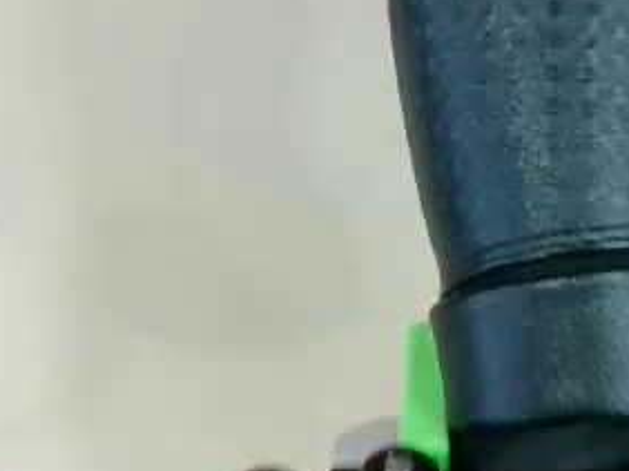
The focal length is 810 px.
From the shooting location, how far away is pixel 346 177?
0.38m

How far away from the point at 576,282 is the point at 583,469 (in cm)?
2.6

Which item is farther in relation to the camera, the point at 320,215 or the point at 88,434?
the point at 88,434

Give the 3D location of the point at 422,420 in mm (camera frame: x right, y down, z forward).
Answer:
(16, 29, 122)

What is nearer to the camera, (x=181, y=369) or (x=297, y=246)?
(x=297, y=246)

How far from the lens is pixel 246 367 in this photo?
42.7 cm

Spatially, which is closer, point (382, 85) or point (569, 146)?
point (569, 146)

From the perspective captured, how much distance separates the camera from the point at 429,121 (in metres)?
0.12

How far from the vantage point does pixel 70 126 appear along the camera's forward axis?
0.42 m

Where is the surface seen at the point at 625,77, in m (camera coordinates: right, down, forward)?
(0.044, -0.022, 0.108)

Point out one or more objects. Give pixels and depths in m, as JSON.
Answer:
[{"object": "shoe", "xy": [596, 21], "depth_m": 0.109}]

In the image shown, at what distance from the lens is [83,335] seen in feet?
1.49

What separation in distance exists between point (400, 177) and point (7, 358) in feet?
0.89

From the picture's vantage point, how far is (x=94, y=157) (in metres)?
0.42

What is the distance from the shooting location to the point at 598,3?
0.11 m

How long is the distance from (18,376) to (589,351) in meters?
0.44

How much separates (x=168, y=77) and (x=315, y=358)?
0.523 ft

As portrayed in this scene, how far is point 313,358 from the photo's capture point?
41.5 cm
